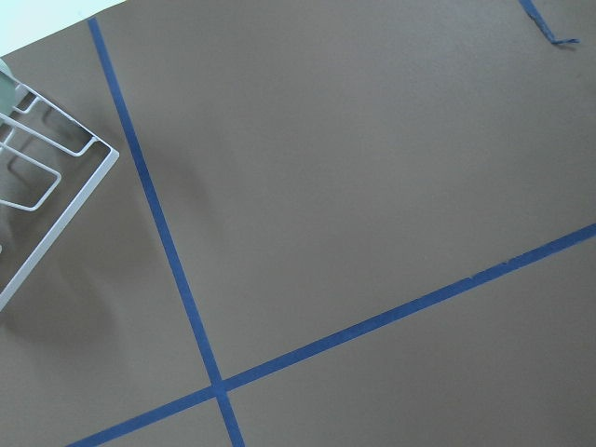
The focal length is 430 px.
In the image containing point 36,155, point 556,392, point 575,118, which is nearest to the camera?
point 556,392

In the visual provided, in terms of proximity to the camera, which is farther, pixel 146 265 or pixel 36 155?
pixel 36 155

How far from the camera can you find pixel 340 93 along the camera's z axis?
416 millimetres

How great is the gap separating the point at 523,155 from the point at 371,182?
5.40 inches

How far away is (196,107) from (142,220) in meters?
0.123

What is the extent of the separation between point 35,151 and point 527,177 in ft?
1.551

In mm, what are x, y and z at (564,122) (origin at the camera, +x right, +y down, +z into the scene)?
(240, -93, 388)

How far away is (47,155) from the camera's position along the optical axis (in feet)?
1.427

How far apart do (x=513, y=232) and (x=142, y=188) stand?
343 mm

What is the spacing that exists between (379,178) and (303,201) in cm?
7.3

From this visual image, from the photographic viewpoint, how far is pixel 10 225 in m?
0.425

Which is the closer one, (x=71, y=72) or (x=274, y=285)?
(x=274, y=285)

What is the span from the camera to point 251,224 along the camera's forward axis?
0.401 m

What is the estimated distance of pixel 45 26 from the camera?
18.57 inches

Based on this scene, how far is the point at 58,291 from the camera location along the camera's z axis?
0.408 meters

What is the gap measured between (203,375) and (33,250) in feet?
0.677

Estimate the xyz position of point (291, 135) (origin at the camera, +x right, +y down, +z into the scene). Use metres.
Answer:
(-0.007, -0.086, 0.413)

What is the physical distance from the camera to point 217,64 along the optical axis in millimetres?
435

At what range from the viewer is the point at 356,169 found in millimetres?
400

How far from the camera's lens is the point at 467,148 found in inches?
15.48

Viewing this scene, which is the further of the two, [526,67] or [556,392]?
[526,67]

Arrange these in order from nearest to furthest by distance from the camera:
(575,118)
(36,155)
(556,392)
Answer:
(556,392) → (575,118) → (36,155)

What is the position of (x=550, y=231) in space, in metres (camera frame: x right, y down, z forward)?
(0.217, 0.005, 0.372)
